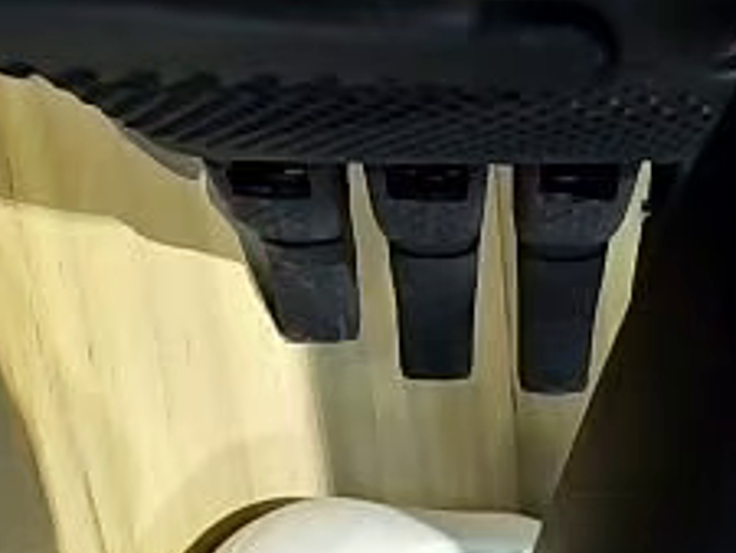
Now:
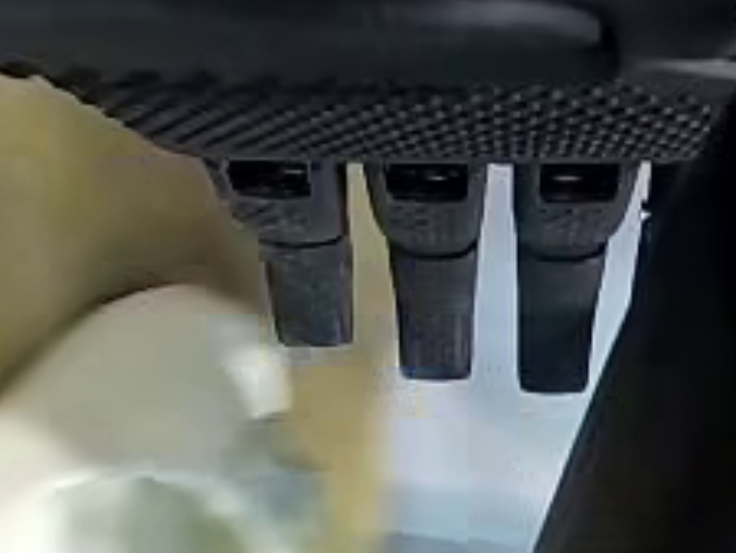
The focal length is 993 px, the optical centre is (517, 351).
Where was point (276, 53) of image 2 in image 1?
on the gripper
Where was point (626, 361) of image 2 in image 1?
on the gripper
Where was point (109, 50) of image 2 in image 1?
on the gripper
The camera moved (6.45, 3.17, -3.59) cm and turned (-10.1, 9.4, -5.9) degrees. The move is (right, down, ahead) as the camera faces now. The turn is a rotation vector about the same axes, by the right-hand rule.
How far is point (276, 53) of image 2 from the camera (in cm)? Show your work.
Match in image 1: it moves with the camera, so can't triangulate
Estimated depth ≈ 6.3 cm
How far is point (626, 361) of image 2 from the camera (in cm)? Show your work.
Match in image 1: it moves with the camera, so can't triangulate
Estimated depth ≈ 5.9 cm
